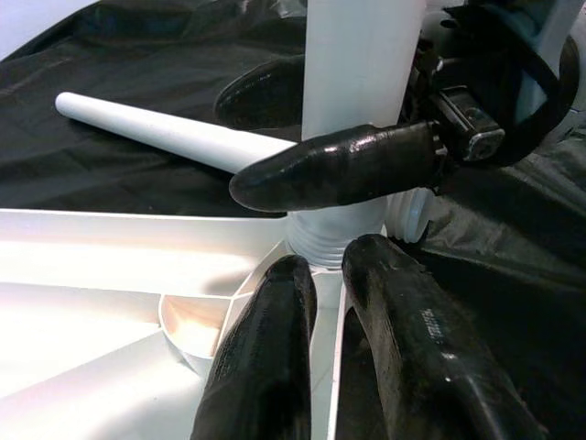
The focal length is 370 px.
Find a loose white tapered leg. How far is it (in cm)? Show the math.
Location: (165, 137)
Endpoints: (168, 151), (176, 116)
Size in pixels = √((176 - 168)² + (151 - 116)²) = 36 px
True size ≈ 3.0 cm
Depth = focal length × true size / size in pixels = 370 × 3.0 / 36 = 30.8 cm
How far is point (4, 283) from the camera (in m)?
0.21
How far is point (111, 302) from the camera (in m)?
0.20
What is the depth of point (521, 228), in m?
0.23
